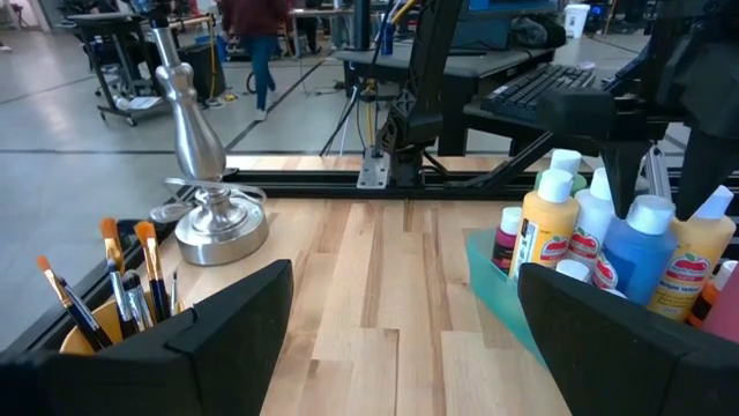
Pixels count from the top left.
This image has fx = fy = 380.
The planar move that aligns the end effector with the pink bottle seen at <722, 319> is 0.270 m to the right and 0.128 m down.
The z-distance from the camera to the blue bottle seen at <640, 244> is 0.299 m.
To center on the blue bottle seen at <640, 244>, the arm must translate right.
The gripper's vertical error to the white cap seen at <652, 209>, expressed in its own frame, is 0.043 m down.
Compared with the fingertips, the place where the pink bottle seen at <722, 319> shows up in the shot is lower.
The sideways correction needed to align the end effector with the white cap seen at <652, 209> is 0.211 m to the right.
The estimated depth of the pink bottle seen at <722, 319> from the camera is 0.297 m.
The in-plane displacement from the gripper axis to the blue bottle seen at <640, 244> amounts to 0.205 m to the right and 0.071 m down.
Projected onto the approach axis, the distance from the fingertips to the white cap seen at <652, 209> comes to 0.180 m.
